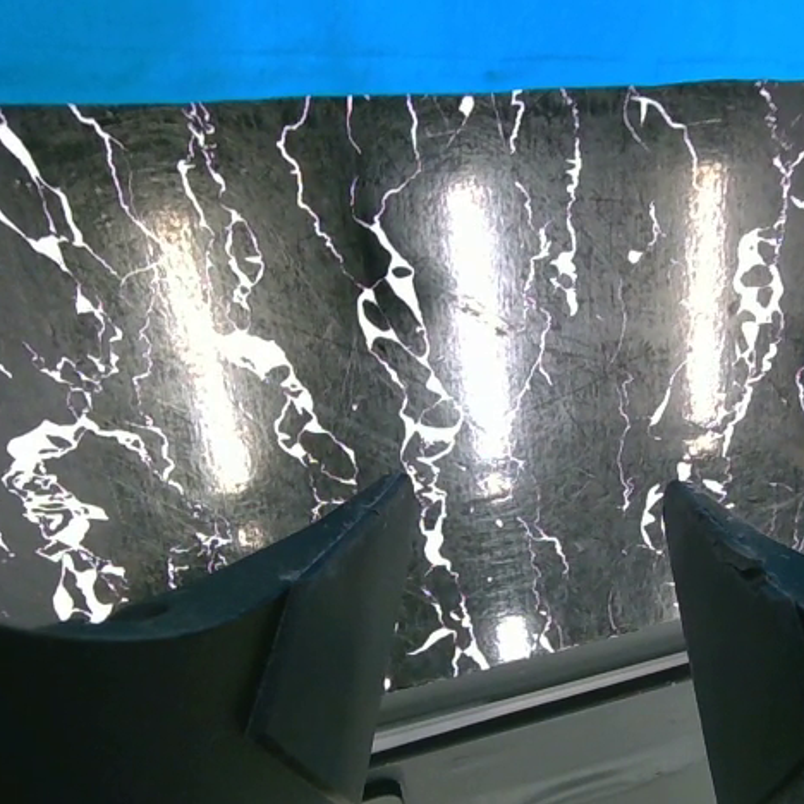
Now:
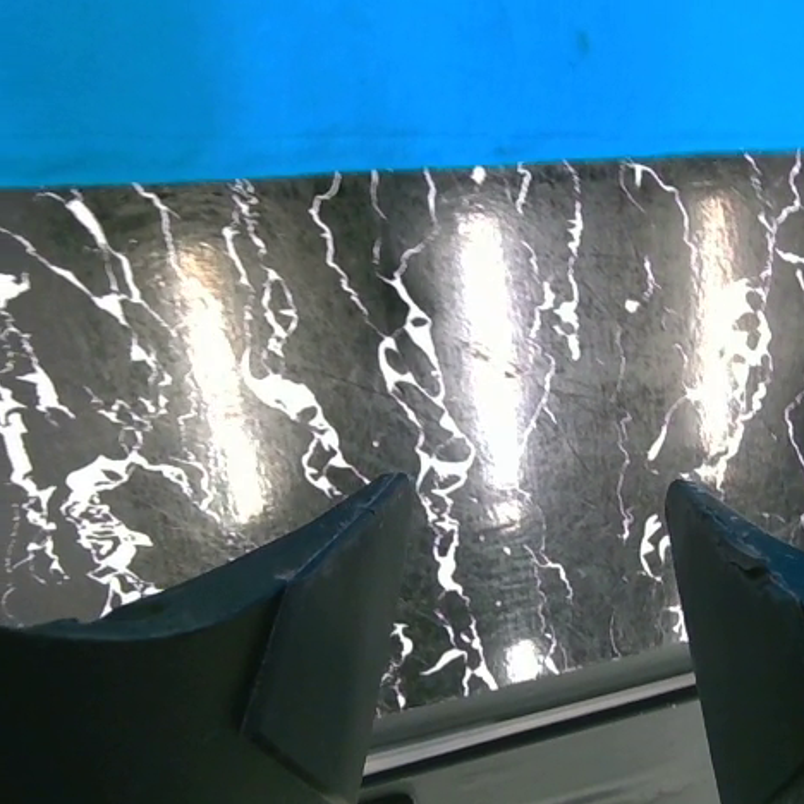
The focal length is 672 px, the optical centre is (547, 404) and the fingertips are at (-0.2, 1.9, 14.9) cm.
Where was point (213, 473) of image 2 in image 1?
[173, 439]
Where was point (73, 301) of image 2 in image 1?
[5, 244]
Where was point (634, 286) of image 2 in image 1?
[638, 234]
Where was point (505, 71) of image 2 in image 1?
out of view
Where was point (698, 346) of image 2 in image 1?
[706, 301]
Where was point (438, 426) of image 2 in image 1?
[424, 389]
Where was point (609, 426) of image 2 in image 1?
[609, 389]
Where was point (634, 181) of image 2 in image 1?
[639, 116]
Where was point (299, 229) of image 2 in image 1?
[265, 164]
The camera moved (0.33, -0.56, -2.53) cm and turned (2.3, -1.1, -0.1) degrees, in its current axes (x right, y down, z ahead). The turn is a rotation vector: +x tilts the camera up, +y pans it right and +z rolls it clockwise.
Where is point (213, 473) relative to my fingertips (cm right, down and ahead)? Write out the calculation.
Match in image 1: (173, 439)
Lens distortion: small
With the camera's turn undone = (173, 439) rotated by (-2.3, 1.1, 0.1) degrees = (189, 465)
Parallax in x = 189 - 213 = -24 px
Pixels from centre = 189 - 547 = -358 px
Depth = (focal length × move right - pixels from centre × move ahead) / parallax = (672 × 0.33 - (-358) × (-2.53)) / (-24) = (221.76 - 905.74) / (-24) = -683.98 / (-24) = 28.5 cm
Right of the camera = (x - centre x) × depth / focal length = (213 - 547) × 28.5 / 672 = -14.2 cm
Down from the camera = (y - centre y) × depth / focal length = (473 - 404) × 28.5 / 672 = 2.9 cm
Offset = (right, down, depth) - fingertips = (-14.2, 2.9, 28.5) - (-0.2, 1.9, 14.9) = (-14.0, 1.0, 13.6) cm
Would closing now pinch that exact spot? no
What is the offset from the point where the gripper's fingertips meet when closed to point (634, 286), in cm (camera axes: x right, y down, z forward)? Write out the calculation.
Match in image 1: (638, 234)
Lens distortion: small
With the camera's turn undone = (638, 234) rotated by (-2.3, 1.1, 0.1) degrees = (651, 262)
Parallax in y = 262 - 286 = -24 px
Pixels from centre = 262 - 404 = -142 px
Depth = (focal length × move down - pixels from centre × move ahead) / parallax = (672 × (-0.56) - (-142) × (-2.53)) / (-24) = (-376.32 - 359.26) / (-24) = -735.58 / (-24) = 30.6 cm
Right of the camera = (x - centre x) × depth / focal length = (634 - 547) × 30.6 / 672 = 4.0 cm
Down from the camera = (y - centre y) × depth / focal length = (286 - 404) × 30.6 / 672 = -5.4 cm
Offset = (right, down, depth) - fingertips = (4.0, -5.4, 30.6) - (-0.2, 1.9, 14.9) = (4.2, -7.3, 15.7) cm
Would closing now pinch that exact spot? no
